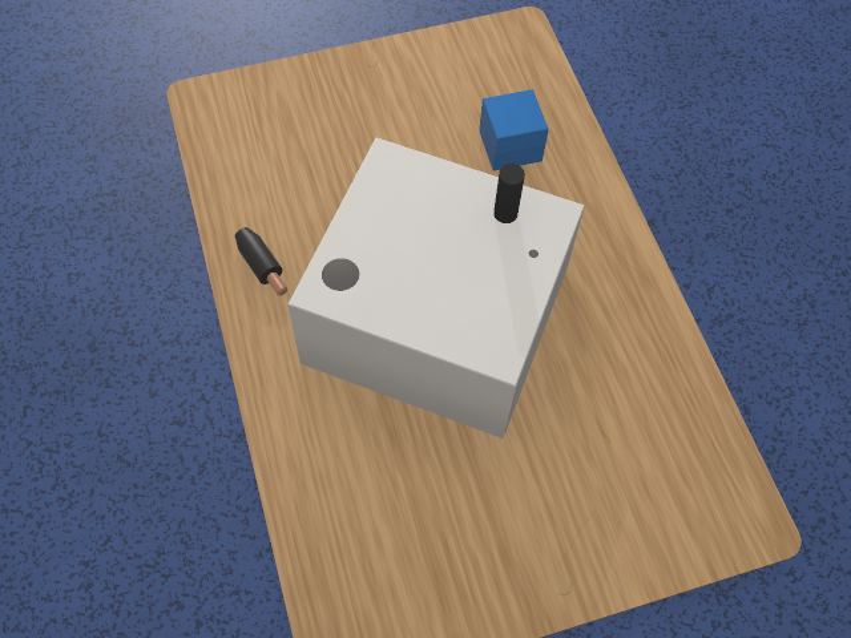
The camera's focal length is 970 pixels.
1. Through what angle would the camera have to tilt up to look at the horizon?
62 degrees
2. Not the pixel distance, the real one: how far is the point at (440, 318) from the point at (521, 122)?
13.2 centimetres
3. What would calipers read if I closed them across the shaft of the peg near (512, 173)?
1.0 centimetres
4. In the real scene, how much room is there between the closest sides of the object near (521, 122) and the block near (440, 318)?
4.2 centimetres
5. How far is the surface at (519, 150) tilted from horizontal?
90 degrees
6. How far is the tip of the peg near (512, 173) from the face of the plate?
2.7 centimetres
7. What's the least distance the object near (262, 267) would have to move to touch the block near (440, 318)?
1.9 centimetres
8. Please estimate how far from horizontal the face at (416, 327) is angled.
0 degrees
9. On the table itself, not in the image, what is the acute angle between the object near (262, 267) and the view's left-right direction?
56 degrees
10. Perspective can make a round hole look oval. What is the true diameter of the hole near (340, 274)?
1.5 centimetres
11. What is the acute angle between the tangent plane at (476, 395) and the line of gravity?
0 degrees
